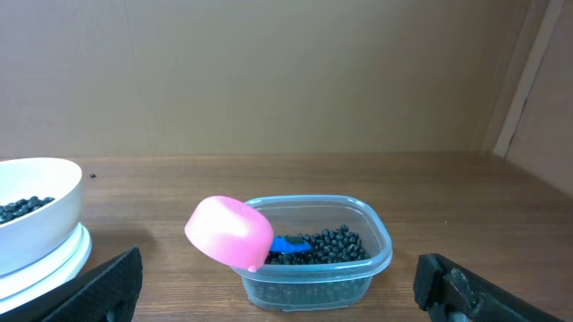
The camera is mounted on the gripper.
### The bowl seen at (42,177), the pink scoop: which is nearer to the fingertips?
pink scoop

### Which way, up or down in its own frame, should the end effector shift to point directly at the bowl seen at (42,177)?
down

